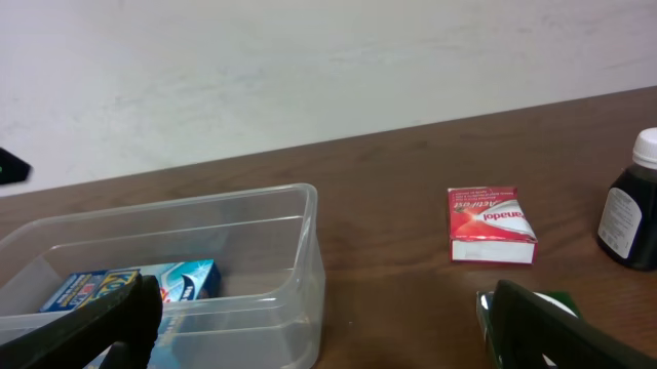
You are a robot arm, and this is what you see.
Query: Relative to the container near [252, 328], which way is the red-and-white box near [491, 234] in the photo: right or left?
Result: right
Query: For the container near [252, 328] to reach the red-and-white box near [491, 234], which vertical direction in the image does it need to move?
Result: up
